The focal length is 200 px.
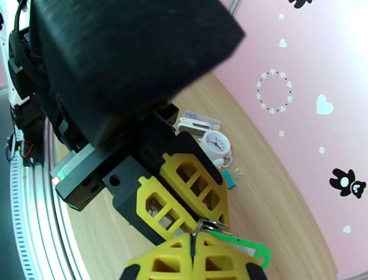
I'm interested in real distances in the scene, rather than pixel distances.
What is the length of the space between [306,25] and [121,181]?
2.343 ft

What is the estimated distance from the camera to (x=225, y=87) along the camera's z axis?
86.8 cm

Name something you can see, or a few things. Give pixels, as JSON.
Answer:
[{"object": "keyring", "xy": [207, 227]}]

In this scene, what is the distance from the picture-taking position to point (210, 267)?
7.4 centimetres

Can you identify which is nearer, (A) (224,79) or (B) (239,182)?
(B) (239,182)

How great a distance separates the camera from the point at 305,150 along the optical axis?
0.584 metres

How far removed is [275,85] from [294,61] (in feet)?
0.420

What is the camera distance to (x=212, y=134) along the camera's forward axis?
0.572 meters

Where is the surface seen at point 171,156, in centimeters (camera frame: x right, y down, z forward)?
(-1.0, 0.6, 10.1)

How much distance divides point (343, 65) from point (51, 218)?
0.879 m

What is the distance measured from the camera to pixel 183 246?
75 mm

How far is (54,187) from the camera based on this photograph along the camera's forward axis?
13.84 inches

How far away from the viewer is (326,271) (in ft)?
1.396

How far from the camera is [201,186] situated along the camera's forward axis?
11.0cm

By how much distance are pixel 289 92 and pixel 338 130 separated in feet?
0.751

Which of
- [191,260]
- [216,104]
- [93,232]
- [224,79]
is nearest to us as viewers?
[191,260]

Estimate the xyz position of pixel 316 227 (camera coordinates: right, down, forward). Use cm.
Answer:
(45.9, 30.1, 53.8)
